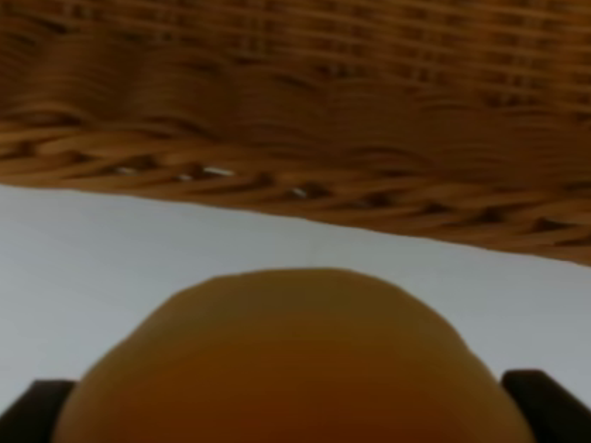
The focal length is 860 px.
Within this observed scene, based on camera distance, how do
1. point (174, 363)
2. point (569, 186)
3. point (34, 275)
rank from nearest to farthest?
point (174, 363)
point (569, 186)
point (34, 275)

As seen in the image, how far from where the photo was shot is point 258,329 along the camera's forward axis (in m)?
0.09

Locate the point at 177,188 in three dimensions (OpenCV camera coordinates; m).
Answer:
(-0.026, -0.007, 0.190)

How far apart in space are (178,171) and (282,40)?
69 mm

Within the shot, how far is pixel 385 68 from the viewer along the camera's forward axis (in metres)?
0.25

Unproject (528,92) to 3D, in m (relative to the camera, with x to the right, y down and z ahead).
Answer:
(0.067, -0.037, 0.252)

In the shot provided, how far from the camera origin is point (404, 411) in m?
0.09

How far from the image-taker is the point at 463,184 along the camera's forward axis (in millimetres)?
200

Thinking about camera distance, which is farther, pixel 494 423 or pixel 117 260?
pixel 117 260

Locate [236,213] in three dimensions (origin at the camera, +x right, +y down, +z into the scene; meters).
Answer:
(-0.018, -0.002, 0.255)

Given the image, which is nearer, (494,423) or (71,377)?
(494,423)

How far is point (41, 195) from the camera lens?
24.8 cm

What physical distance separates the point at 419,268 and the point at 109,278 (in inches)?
3.70

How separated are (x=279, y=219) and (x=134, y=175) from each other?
76mm

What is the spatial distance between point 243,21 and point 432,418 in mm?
172

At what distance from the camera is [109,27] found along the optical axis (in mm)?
236

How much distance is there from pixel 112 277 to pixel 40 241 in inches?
0.91

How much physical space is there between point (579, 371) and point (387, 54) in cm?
11.8

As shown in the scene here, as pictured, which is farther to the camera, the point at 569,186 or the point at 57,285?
the point at 57,285

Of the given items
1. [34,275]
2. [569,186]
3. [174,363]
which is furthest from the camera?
[34,275]

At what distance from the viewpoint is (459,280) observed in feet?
0.88

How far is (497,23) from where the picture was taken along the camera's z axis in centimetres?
24.7

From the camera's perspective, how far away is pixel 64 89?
202 mm
